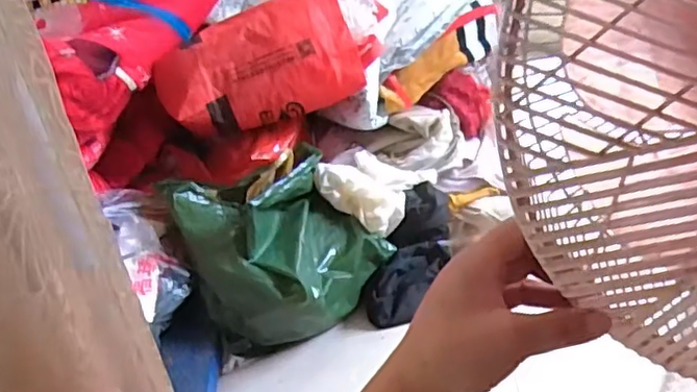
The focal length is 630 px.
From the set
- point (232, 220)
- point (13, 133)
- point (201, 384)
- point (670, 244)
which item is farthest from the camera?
point (232, 220)

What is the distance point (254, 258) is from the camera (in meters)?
1.080

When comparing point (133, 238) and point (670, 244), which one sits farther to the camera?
point (133, 238)

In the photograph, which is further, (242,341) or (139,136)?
(139,136)

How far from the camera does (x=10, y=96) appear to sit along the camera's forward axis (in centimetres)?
48.6

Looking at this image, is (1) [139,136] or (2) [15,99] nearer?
(2) [15,99]

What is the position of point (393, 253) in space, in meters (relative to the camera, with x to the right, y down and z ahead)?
(0.088, 0.114, 1.247)

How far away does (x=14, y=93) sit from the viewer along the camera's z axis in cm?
49.1

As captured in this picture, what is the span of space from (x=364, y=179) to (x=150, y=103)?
460 mm

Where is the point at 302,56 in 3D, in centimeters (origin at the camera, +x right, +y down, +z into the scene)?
(-8.7, -26.5, 120.9)

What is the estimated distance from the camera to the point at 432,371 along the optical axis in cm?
30.9

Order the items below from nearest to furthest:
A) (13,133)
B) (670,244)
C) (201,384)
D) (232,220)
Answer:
1. (670,244)
2. (13,133)
3. (201,384)
4. (232,220)

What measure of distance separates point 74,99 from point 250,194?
327mm

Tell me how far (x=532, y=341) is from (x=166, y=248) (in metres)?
0.903

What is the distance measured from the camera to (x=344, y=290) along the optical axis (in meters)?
1.146

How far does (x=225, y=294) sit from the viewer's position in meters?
1.102

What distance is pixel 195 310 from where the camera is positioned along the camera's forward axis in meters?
1.099

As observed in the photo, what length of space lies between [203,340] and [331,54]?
58.2 cm

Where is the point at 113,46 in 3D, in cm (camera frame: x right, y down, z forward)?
(-42.1, -26.7, 113.5)

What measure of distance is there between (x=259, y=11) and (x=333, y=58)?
172 millimetres

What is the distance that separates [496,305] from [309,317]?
2.571ft

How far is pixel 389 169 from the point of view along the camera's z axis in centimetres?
131.9

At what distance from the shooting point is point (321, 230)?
119.0cm
